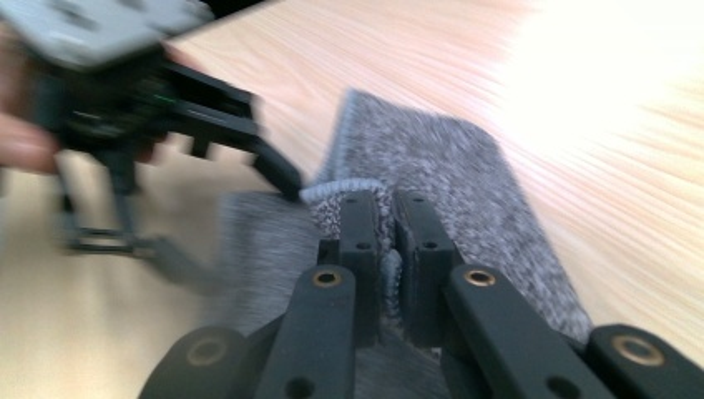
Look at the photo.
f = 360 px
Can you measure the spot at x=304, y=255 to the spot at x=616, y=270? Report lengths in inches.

5.9 inches

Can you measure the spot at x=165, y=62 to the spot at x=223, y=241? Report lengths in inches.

4.0 inches

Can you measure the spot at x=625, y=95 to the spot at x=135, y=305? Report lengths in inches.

13.4 inches

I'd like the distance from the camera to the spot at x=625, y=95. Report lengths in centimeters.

24.7 centimeters

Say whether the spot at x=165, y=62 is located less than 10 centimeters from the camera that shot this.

no

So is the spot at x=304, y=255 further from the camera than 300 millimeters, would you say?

no

